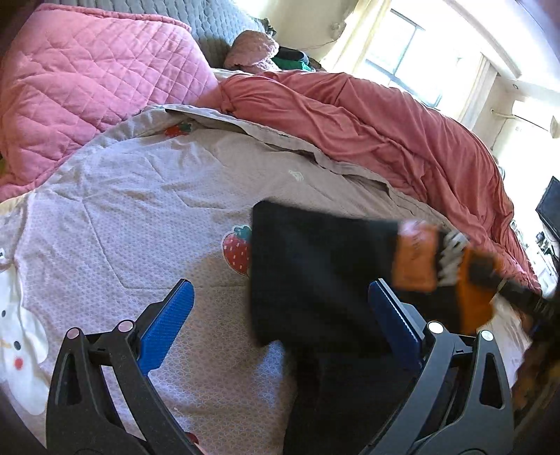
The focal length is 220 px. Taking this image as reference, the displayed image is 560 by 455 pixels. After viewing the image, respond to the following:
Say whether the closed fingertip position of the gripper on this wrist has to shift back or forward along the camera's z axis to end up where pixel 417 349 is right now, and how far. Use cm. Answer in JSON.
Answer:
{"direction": "back", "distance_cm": 7.3}

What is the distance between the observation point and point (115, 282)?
143 mm

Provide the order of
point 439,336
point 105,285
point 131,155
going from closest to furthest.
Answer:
point 439,336, point 105,285, point 131,155

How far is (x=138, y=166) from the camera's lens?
26.1 centimetres

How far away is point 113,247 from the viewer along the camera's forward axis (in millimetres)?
165

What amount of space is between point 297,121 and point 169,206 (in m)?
0.41

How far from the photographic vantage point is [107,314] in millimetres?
119

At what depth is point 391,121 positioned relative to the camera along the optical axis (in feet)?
1.76

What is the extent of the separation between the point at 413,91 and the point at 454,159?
3160 mm

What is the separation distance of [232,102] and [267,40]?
1.818ft

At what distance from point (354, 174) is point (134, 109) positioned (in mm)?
540

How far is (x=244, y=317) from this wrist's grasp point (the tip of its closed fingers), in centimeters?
7.1

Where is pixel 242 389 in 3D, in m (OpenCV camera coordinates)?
(-0.027, 0.120, 0.121)

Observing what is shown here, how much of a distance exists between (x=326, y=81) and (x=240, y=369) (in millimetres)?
736

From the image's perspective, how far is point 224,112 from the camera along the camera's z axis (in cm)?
59.0

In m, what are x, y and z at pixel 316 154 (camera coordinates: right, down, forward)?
(0.090, -0.168, 0.503)

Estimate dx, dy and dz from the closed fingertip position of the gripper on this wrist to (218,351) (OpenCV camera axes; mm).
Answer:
(-46, 63, 8)

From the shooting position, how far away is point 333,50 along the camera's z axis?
184.6cm

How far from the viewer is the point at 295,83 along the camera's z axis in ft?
2.09

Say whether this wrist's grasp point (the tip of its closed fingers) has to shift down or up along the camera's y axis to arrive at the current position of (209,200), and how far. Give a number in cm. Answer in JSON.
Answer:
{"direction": "up", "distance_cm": 6.5}

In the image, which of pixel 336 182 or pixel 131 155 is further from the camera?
pixel 336 182

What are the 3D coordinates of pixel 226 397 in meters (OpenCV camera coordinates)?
(-0.037, 0.121, 0.111)

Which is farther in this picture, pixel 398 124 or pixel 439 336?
pixel 398 124

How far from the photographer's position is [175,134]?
36.3 cm

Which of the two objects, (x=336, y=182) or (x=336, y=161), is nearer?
(x=336, y=182)

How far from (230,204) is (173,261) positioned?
0.12 meters

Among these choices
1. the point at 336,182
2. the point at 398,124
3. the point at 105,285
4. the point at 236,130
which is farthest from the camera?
the point at 398,124
